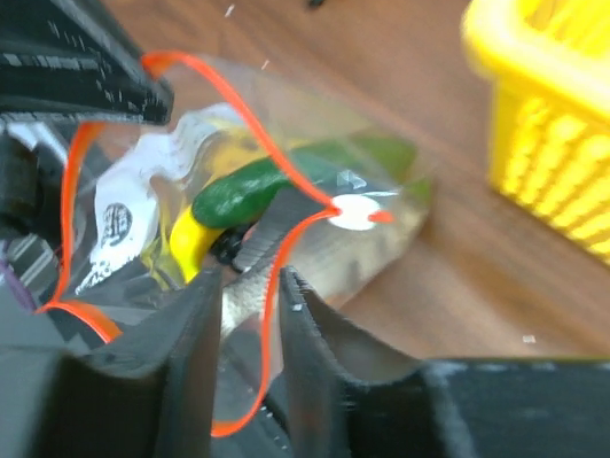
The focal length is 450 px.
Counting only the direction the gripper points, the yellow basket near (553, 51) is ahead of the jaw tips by 64 millimetres.
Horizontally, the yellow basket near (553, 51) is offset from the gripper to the right.
